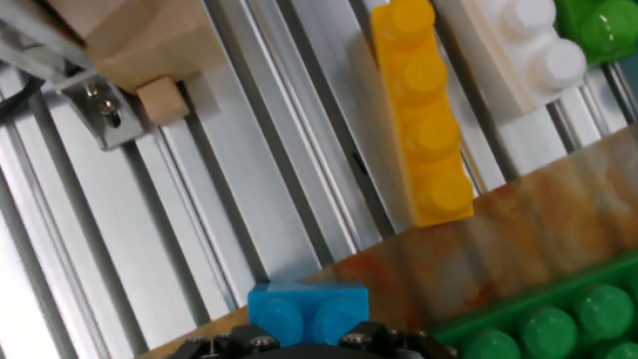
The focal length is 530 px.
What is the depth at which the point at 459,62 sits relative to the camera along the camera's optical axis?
1.062 ft

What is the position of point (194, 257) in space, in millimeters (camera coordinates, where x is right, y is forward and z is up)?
(-75, 316, -47)

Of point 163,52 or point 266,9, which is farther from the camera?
point 266,9

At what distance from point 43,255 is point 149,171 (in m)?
0.080

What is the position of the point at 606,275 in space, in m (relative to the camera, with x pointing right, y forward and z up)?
(0.158, 0.293, -0.053)

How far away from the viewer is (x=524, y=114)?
31.6 centimetres

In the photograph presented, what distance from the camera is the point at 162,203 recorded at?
12.53 inches

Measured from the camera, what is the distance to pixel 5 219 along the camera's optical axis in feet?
1.040

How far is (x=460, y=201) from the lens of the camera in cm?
27.8

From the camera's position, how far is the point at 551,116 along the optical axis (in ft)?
1.053

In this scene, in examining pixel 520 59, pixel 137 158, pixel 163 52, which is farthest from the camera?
pixel 137 158

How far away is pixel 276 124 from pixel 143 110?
0.080 m

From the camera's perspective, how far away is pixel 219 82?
323 mm

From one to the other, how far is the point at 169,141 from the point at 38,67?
0.273ft

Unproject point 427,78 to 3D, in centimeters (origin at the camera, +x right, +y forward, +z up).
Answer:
(5.8, 28.6, 5.4)

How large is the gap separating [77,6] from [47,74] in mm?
54

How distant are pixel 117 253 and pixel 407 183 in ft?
0.581

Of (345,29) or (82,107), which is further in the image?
(345,29)

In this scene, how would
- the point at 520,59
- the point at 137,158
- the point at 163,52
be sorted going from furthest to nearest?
the point at 137,158 → the point at 520,59 → the point at 163,52

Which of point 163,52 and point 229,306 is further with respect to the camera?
point 229,306

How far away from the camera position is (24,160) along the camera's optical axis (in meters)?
0.320

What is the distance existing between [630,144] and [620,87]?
0.035m

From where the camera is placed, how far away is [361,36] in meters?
0.325
